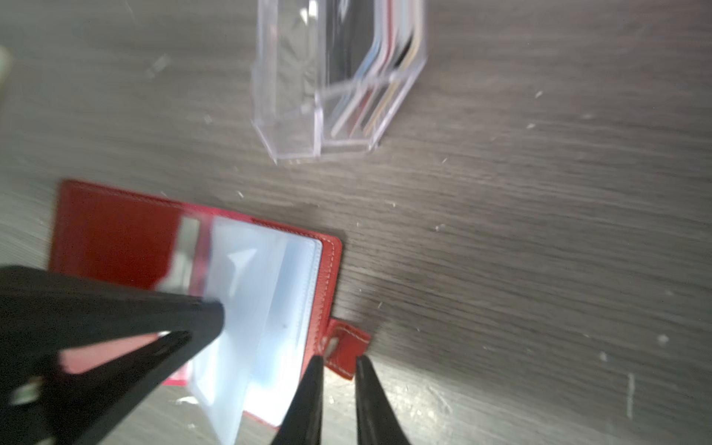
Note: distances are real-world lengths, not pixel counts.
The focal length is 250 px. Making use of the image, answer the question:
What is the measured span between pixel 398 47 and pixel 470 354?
122mm

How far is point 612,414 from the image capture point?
10.2cm

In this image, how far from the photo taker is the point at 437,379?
0.121 m

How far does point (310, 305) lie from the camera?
13.5cm

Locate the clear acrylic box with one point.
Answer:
(293, 96)

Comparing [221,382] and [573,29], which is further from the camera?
[221,382]

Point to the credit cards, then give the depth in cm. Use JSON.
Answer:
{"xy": [385, 58], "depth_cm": 6.9}

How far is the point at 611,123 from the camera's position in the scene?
4.20 inches

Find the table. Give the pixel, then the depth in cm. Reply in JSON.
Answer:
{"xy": [540, 231], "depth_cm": 11.2}

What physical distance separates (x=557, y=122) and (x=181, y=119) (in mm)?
213

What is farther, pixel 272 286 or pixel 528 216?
pixel 272 286

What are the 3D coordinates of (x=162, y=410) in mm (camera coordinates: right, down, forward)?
(-117, 115, 164)

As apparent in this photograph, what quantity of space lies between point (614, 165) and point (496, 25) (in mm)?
79

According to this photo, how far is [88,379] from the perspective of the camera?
3.52 inches

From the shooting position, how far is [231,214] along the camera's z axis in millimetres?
151

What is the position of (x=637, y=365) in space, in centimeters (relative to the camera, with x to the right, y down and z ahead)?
(12.0, 5.3, 10.1)

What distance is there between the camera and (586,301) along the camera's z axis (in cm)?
10.6

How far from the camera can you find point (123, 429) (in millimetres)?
172

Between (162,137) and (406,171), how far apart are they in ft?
0.541

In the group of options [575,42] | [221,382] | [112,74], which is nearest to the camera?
[575,42]
